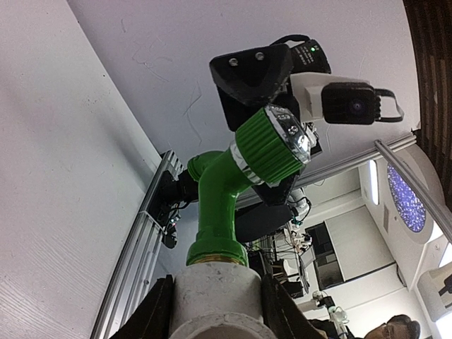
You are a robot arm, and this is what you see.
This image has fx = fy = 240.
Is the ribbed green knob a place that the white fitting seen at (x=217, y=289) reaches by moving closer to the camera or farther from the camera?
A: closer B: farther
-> B: farther
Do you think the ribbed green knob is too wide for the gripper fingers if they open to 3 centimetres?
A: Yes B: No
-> B: No
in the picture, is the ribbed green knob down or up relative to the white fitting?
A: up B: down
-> A: up
